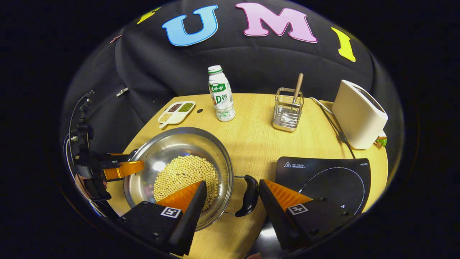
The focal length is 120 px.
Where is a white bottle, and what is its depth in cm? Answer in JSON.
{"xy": [221, 95], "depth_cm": 32.0}
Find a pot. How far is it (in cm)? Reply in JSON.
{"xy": [172, 147], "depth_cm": 27.4}
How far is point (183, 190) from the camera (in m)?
0.113
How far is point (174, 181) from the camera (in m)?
0.231
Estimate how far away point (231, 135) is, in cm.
34.5
